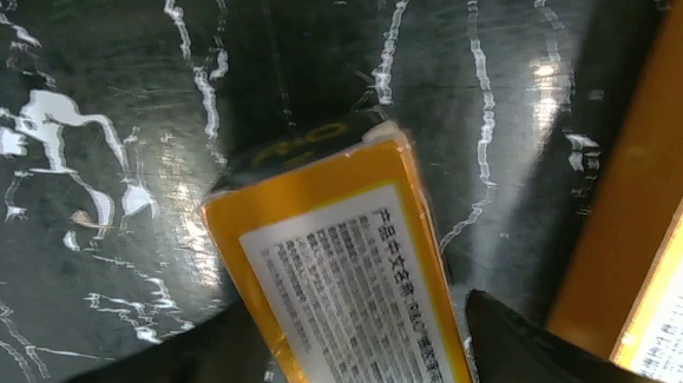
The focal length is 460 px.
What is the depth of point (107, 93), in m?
0.123
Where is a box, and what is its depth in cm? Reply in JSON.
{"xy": [319, 216], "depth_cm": 10.0}
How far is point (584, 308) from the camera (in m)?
0.147
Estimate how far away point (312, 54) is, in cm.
12.6
